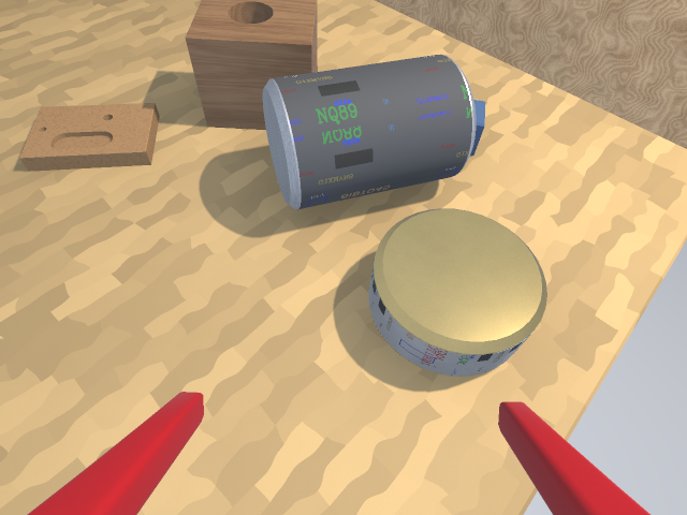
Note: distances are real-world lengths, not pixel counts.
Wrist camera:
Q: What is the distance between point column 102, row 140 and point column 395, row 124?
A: Roughly 19.8 cm.
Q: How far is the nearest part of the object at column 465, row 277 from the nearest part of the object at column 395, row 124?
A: Roughly 2.7 cm.
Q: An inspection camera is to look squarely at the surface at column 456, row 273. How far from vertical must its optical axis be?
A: Roughly 0 degrees.
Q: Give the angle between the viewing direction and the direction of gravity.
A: Roughly 36 degrees.
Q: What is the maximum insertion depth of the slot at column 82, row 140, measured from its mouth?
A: Roughly 0.4 cm.
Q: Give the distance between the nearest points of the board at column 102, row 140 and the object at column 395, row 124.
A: Roughly 7.9 cm.
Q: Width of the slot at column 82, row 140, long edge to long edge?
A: Roughly 1.6 cm.
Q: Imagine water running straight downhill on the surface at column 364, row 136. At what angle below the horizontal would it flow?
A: Roughly 52 degrees.
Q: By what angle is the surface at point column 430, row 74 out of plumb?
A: Roughly 82 degrees.
